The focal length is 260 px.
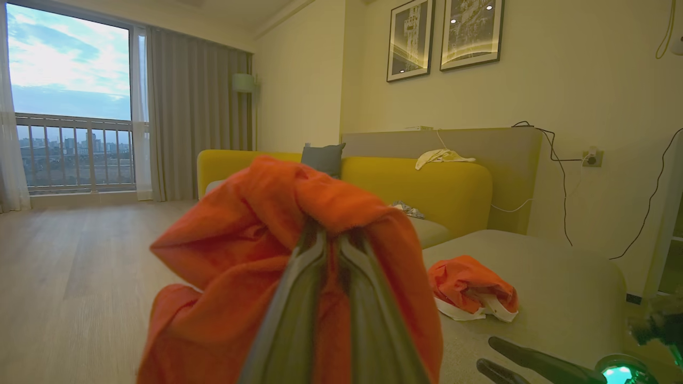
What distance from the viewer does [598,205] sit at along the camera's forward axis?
1.368 metres

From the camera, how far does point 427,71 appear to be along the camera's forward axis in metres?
2.104

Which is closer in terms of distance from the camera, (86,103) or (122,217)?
(122,217)

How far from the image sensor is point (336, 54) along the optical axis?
245.9 centimetres

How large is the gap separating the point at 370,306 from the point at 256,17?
3895 millimetres

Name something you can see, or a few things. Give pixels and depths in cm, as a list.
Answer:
- yellow-backed sofa [426,186]: 151.1 cm
- fabric [240,256]: 10.3 cm

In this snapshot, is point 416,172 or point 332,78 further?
point 332,78

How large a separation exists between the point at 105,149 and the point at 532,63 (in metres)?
4.188

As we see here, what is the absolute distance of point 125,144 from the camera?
10.093 feet

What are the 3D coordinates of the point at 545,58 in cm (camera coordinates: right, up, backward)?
(125.3, 76.7, -153.2)

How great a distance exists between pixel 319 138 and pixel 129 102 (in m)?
2.368

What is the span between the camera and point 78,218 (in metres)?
2.296

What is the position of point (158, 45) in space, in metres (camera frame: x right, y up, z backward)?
(-2.143, 1.643, -3.002)

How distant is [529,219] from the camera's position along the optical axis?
1570mm

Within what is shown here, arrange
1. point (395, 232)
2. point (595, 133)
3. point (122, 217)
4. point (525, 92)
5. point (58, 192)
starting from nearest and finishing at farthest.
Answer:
point (395, 232) → point (595, 133) → point (525, 92) → point (122, 217) → point (58, 192)

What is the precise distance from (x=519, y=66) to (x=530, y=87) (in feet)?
0.524

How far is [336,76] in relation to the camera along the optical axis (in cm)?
247.6

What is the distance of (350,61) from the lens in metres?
2.456
